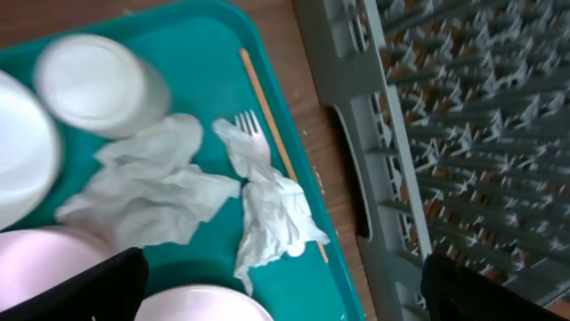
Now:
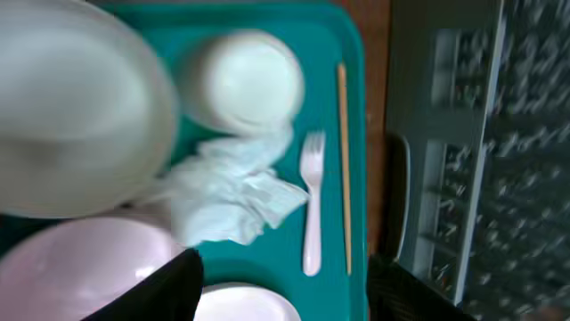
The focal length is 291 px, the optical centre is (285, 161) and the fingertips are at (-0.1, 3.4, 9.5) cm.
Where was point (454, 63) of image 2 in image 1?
[346, 11]
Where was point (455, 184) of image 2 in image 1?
[384, 134]
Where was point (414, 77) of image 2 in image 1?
[322, 40]
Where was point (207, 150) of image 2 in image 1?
[104, 156]
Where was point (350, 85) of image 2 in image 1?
[257, 67]
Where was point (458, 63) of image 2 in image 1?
[349, 10]
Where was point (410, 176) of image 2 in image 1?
[351, 142]
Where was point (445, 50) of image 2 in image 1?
[332, 3]
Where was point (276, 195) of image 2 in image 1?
[203, 189]
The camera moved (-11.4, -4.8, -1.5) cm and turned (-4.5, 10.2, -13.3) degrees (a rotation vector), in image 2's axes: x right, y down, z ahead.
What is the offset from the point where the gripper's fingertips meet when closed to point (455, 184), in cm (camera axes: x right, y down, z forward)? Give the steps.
Same point in image 1: (384, 134)
Lens distortion: small
With the camera's turn undone = (384, 134) rotated by (4.5, -10.2, 13.3) degrees = (336, 129)
Parallax in x = 336 - 455 = -119 px
Pixels from centre = 336 - 285 = 51 px
Depth = (focal length · move right - pixels from centre · move ahead) / parallax = (291 · (-11.4) - 51 · (-1.5)) / (-119) = (-3317.4 - (-76.5)) / (-119) = -3240.9 / (-119) = 27.2 cm
Right of the camera ≈ 16.1 cm
Down from the camera ≈ 2.1 cm
From the fingertips = (right, down, depth) - fingertips = (16.1, 2.1, 27.2) - (-0.1, 3.4, 9.5) = (16.2, -1.3, 17.7) cm
Between the fingers? no
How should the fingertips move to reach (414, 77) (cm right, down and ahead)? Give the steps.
Same point in image 1: (322, 40)
Lens distortion: small
With the camera's turn undone = (322, 40) rotated by (4.5, -10.2, 13.3) degrees = (301, 21)
Parallax in x = 301 - 414 = -113 px
Pixels from centre = 301 - 285 = 16 px
Depth = (focal length · move right - pixels from centre · move ahead) / parallax = (291 · (-11.4) - 16 · (-1.5)) / (-113) = (-3317.4 - (-24)) / (-113) = -3293.4 / (-113) = 29.1 cm
Right of the camera ≈ 13.0 cm
Down from the camera ≈ -8.6 cm
From the fingertips = (right, down, depth) - fingertips = (13.0, -8.6, 29.1) - (-0.1, 3.4, 9.5) = (13.1, -12.0, 19.6) cm
Between the fingers? no
